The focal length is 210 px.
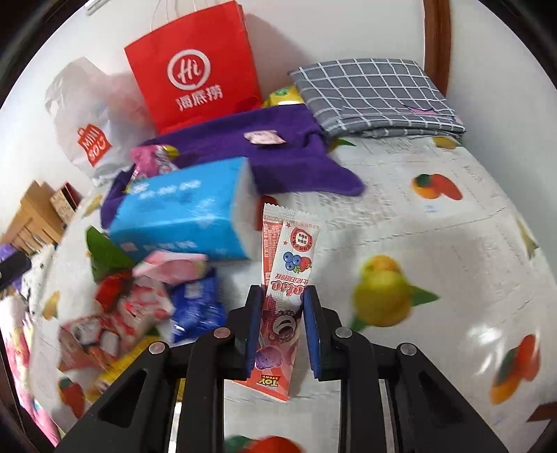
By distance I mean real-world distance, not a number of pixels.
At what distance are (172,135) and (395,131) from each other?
0.430 meters

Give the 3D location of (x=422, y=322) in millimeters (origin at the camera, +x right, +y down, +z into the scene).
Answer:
(111, 68, 134)

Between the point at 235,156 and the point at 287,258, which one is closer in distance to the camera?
the point at 287,258

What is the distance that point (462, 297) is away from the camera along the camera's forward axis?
0.135 m

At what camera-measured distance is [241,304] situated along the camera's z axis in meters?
0.172

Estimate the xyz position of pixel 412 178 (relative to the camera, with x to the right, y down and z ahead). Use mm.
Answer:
(166, -75, 233)

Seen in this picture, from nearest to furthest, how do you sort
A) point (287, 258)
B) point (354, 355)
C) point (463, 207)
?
point (354, 355) < point (287, 258) < point (463, 207)

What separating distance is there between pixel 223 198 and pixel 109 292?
157 millimetres

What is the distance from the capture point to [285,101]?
35.4cm

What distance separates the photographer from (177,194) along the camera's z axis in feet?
0.591

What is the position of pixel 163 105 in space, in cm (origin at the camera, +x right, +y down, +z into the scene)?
(-24.0, -26.6, 32.4)

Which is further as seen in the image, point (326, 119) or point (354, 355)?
point (326, 119)

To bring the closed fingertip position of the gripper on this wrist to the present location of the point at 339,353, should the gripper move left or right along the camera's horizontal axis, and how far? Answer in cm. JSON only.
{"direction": "right", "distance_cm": 2.0}

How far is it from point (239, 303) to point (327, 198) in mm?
142

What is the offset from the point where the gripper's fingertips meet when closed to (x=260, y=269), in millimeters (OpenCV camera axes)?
(-21, -8, 61)

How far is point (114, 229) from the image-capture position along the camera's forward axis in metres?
0.177

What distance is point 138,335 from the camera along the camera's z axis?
0.149m

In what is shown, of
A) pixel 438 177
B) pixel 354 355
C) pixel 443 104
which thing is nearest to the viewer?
pixel 354 355

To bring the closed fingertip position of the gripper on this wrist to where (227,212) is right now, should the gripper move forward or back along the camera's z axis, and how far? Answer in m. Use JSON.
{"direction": "forward", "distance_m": 0.032}

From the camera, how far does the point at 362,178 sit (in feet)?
0.802

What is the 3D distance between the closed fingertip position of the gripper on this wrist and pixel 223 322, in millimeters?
57

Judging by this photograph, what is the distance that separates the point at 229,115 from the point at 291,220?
0.335m

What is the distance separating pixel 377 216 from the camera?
20.6cm

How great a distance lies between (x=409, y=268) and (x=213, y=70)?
42.2 centimetres

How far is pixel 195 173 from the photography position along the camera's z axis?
197 millimetres

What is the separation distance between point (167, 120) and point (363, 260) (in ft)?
1.461

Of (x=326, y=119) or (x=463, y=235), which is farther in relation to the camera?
(x=326, y=119)
